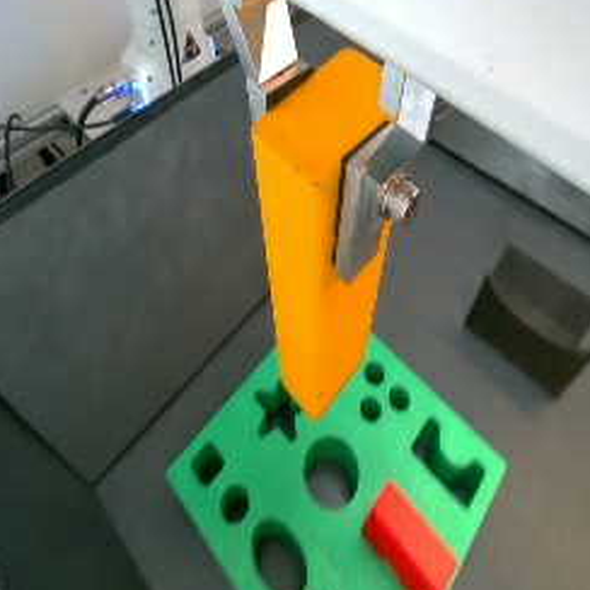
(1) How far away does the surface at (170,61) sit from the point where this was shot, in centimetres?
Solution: The camera is 57.2 centimetres from the surface at (170,61).
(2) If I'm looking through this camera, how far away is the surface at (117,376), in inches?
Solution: About 15.9 inches.
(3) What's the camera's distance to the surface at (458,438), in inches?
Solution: Its depth is about 14.5 inches.
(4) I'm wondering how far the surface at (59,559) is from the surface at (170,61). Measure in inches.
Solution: It's about 20.0 inches.
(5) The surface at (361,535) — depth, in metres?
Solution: Estimated at 0.328 metres.
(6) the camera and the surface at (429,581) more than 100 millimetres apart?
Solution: yes
